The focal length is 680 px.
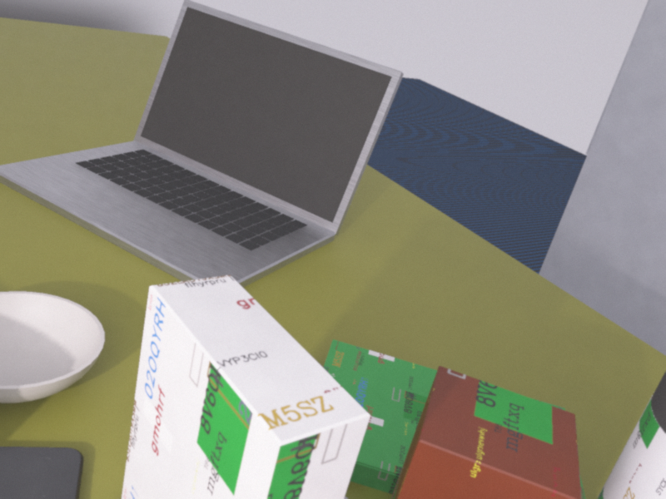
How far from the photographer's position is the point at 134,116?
105.3 centimetres

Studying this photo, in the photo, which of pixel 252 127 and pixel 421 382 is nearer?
pixel 421 382

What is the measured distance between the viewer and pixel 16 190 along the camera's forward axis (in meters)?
0.731

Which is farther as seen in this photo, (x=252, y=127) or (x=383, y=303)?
(x=252, y=127)

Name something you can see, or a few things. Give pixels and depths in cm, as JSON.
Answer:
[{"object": "laptop", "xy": [226, 152], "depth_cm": 86.4}]

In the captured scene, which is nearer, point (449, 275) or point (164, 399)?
point (164, 399)

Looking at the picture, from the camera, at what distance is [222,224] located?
74.9 cm

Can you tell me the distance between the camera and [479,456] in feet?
1.046

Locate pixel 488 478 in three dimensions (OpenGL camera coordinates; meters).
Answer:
(0.072, -0.107, -0.316)

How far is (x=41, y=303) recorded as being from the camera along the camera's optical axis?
0.516 m

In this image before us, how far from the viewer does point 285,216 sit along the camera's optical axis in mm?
807

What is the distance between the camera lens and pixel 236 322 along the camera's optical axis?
0.265 metres

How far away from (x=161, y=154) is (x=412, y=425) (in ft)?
1.815

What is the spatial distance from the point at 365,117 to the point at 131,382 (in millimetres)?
427

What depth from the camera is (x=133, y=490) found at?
312 mm

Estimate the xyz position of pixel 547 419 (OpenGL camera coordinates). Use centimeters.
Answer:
(11.3, -9.0, -35.8)

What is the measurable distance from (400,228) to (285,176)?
0.171 m

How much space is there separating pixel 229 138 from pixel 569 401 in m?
0.509
